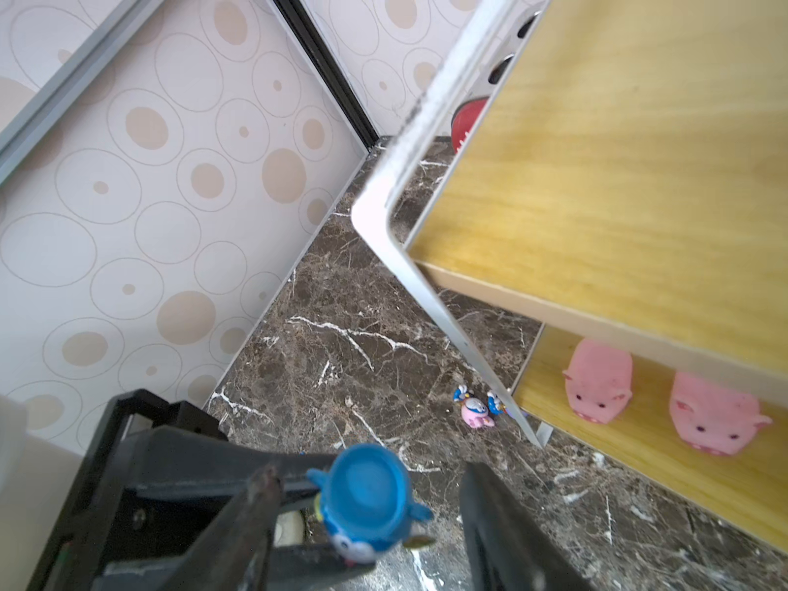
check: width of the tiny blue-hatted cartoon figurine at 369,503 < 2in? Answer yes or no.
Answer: Yes.
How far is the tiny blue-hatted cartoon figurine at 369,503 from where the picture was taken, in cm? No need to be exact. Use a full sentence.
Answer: In this image, the depth of the tiny blue-hatted cartoon figurine at 369,503 is roughly 9cm.
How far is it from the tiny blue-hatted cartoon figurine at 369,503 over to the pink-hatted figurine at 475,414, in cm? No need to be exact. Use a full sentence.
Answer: The distance from the tiny blue-hatted cartoon figurine at 369,503 to the pink-hatted figurine at 475,414 is 30cm.
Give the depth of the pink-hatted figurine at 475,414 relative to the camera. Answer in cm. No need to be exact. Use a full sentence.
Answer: The pink-hatted figurine at 475,414 has a depth from the camera of 36cm.
